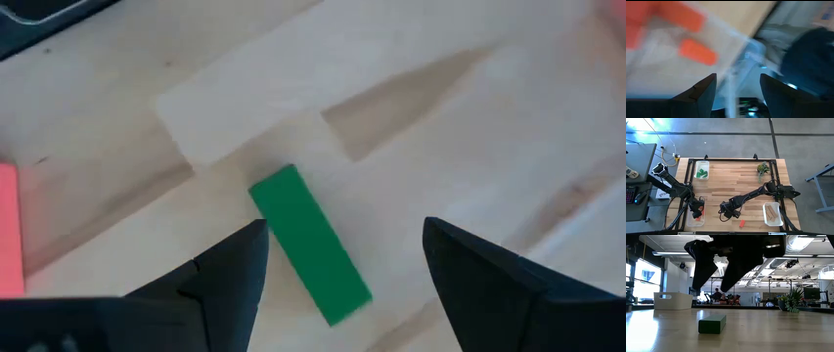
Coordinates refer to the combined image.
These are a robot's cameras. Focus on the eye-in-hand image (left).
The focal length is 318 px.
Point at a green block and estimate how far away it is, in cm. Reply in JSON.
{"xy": [308, 243], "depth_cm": 14.9}
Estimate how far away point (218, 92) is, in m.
0.160
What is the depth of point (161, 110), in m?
0.157
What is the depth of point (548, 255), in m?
0.178
